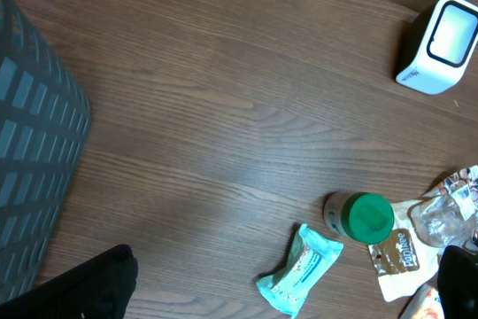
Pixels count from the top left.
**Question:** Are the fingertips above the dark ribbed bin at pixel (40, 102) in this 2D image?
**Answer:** no

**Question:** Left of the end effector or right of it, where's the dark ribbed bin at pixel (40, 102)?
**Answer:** left

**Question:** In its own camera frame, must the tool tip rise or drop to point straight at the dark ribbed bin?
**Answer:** up

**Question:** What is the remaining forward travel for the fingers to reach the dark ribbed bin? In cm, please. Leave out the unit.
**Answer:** 16.4

